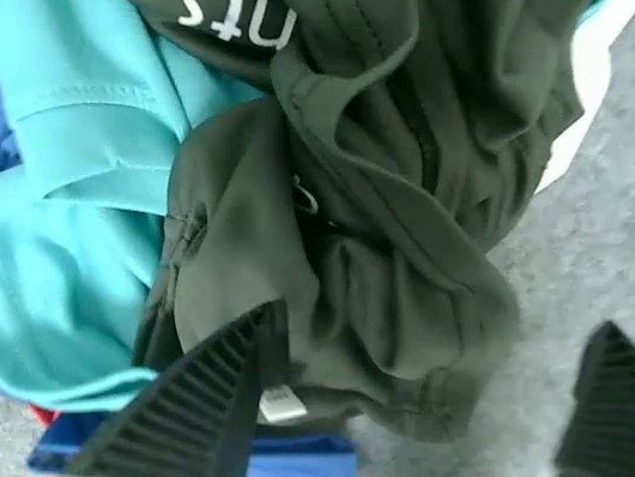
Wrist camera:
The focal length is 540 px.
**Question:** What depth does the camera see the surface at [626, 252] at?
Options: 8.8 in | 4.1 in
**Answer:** 8.8 in

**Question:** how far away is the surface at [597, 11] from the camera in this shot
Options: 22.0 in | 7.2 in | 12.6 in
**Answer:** 7.2 in

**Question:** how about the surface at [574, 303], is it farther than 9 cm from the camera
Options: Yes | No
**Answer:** Yes

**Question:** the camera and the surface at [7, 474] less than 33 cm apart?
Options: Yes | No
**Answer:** Yes

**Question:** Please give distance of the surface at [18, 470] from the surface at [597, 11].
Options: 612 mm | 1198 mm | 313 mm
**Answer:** 313 mm

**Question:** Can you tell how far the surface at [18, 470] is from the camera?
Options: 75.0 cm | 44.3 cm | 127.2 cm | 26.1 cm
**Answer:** 26.1 cm

